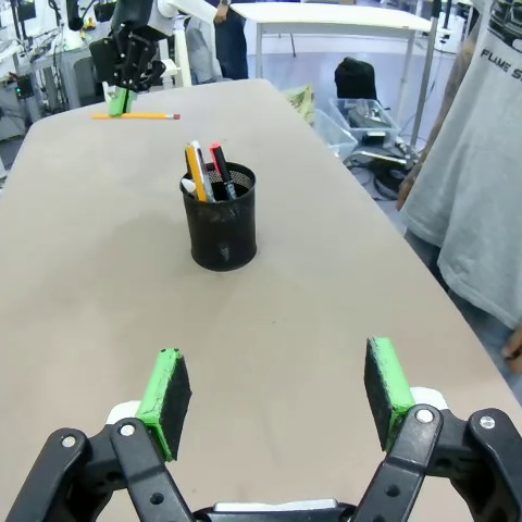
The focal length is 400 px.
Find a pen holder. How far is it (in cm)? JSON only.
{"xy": [222, 225], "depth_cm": 40.5}
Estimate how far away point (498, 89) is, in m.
0.419
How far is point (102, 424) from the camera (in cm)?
31.5
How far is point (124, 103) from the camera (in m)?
0.466
